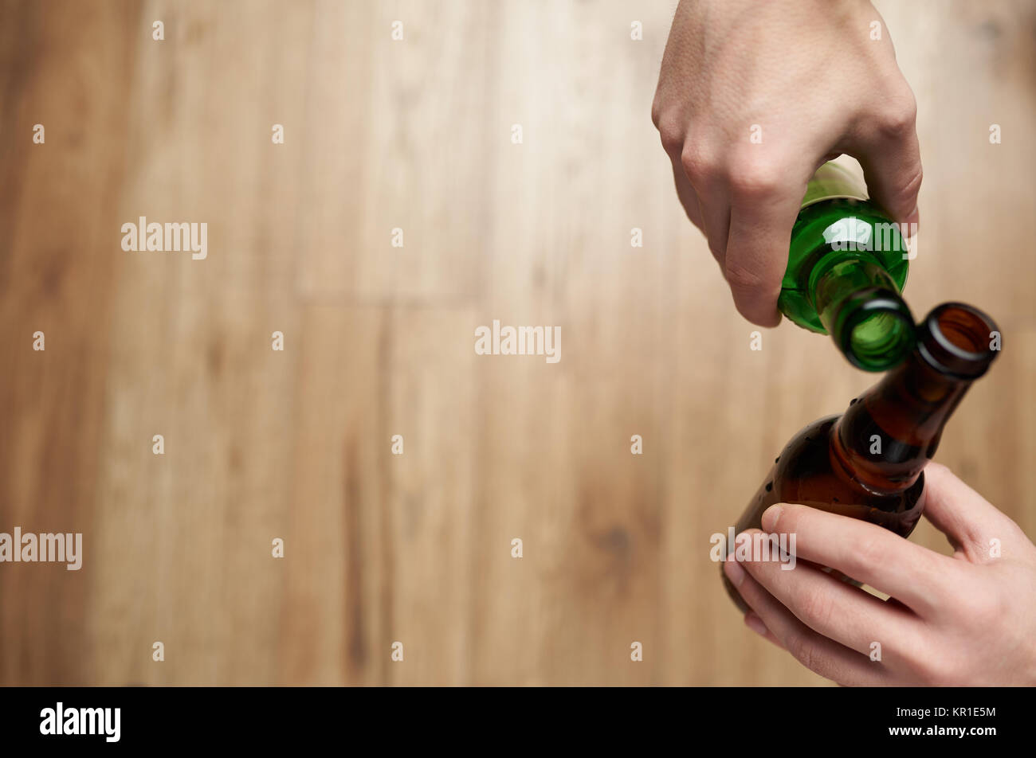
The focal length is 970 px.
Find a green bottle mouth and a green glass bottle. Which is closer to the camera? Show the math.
Green bottle mouth: pixel (874, 330), depth ≈ 32.1 cm
Green glass bottle: pixel (848, 272), depth ≈ 35.7 cm
Comparison: 32.1 < 35.7
Answer: green bottle mouth
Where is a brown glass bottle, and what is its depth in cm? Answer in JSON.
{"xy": [883, 431], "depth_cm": 34.2}
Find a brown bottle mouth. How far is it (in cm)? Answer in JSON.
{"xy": [959, 340], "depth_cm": 31.9}
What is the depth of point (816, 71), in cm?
34.4
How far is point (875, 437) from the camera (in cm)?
34.6
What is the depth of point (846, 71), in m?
0.347
